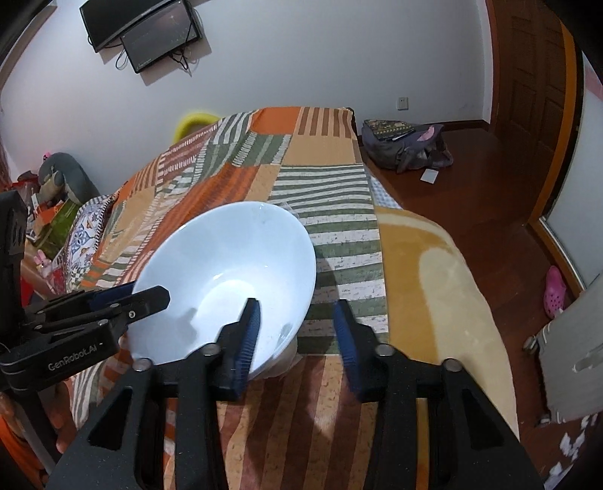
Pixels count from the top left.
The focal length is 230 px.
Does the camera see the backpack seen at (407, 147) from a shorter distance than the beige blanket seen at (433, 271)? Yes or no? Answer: No.
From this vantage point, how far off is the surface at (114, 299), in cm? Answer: 14.8 cm.
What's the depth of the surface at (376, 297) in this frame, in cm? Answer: 15.4 cm.
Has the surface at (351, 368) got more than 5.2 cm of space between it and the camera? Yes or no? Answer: Yes.
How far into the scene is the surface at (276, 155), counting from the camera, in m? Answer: 0.393 m.
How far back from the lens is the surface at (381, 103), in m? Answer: 1.184 m.
